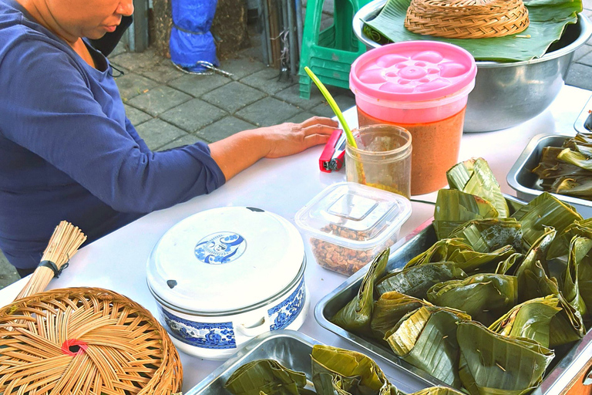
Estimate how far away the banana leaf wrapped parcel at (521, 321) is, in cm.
74.3
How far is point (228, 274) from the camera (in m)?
0.798
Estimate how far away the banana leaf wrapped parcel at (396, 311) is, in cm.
77.6
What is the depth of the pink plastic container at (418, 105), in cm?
112.2
